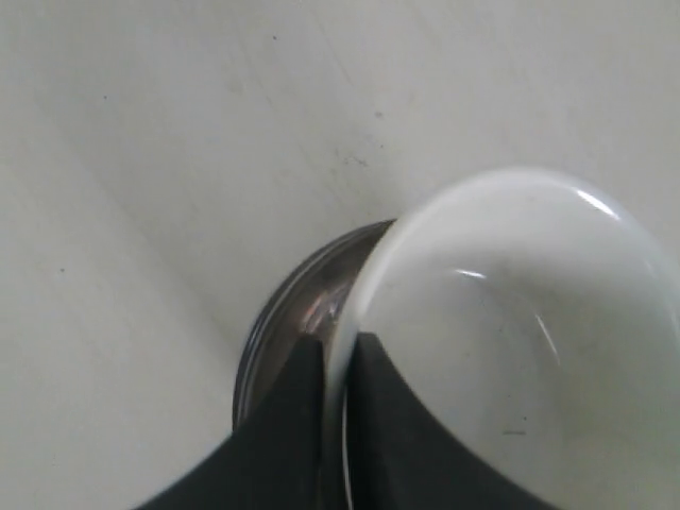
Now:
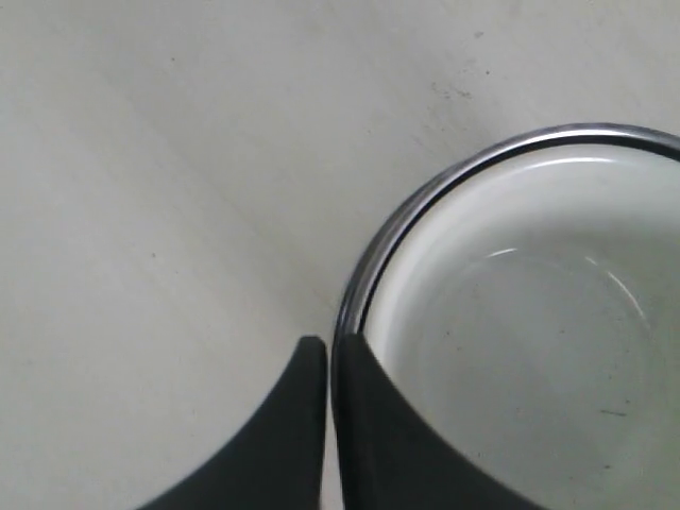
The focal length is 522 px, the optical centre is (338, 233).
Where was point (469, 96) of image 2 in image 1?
[365, 164]
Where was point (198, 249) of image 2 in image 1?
[106, 271]
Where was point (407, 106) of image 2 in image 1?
[312, 166]
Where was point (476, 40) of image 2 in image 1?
[376, 119]
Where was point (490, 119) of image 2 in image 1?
[380, 186]
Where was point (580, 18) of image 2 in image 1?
[462, 113]
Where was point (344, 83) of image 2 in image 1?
[260, 139]
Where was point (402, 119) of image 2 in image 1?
[306, 177]
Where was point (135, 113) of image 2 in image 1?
[62, 140]
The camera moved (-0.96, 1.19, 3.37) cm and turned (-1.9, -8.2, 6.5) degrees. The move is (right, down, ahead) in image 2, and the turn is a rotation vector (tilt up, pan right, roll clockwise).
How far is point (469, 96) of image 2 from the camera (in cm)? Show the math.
In image 1: (365, 164)
Lens distortion: small
Corrected for the turn = (365, 164) rotated by (1.9, 8.2, -6.5) degrees = (432, 138)
Disparity in y = 138 - 96 = 42 px
Pixels from centre = 138 - 233 = -95 px
Depth = (focal length · move down - pixels from centre · move ahead) / disparity = (522 · 1.19 - (-95) · 3.37) / 42 = (621.18 - (-320.15)) / 42 = 941.33 / 42 = 22.4 cm
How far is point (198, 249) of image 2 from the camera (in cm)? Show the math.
In image 1: (106, 271)
Lens distortion: small
Corrected for the turn = (106, 271) rotated by (1.9, 8.2, -6.5) degrees = (195, 273)
Disparity in y = 273 - 249 = 24 px
Pixels from centre = 273 - 233 = 40 px
Depth = (focal length · move down - pixels from centre · move ahead) / disparity = (522 · 1.19 - 40 · 3.37) / 24 = (621.18 - 134.8) / 24 = 486.38 / 24 = 20.3 cm
